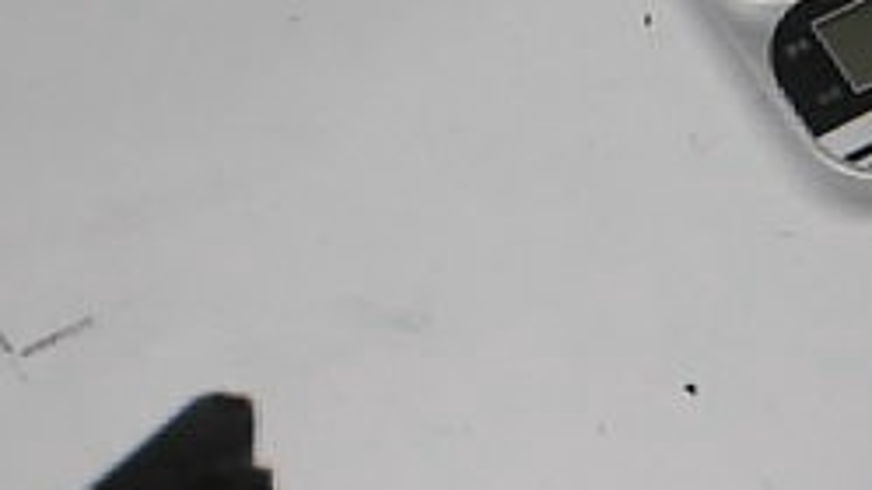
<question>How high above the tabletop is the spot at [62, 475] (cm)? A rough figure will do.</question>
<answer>0 centimetres</answer>
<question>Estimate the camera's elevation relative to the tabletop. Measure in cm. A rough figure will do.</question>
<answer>36 centimetres</answer>
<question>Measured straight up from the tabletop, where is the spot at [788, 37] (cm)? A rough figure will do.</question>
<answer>2 centimetres</answer>
